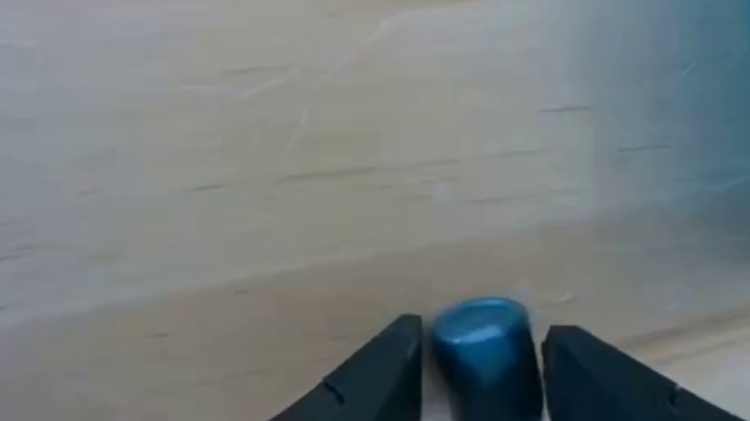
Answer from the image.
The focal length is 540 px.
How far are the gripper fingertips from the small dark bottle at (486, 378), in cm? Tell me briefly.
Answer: Measured at the fingertips, my distance to the small dark bottle at (486, 378) is 0.9 centimetres.
